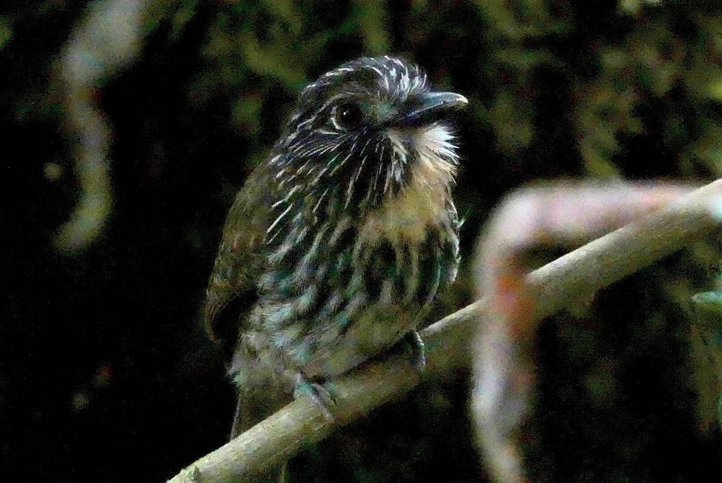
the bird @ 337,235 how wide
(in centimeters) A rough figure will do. ~7cm
